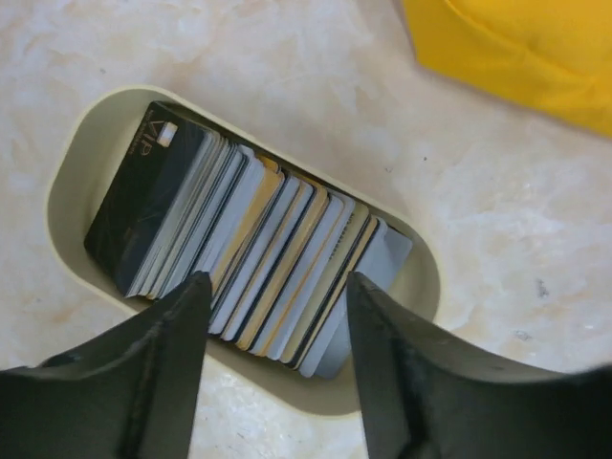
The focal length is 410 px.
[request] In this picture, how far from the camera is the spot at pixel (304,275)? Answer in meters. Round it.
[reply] around 0.19 m
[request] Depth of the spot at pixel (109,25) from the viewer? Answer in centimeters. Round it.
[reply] around 22 cm
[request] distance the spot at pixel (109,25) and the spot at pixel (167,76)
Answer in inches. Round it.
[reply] around 2 in
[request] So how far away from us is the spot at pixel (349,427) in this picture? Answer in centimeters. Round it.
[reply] around 22 cm
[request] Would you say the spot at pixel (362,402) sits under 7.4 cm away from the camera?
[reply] no
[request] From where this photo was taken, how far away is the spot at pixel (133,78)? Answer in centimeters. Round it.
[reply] around 22 cm
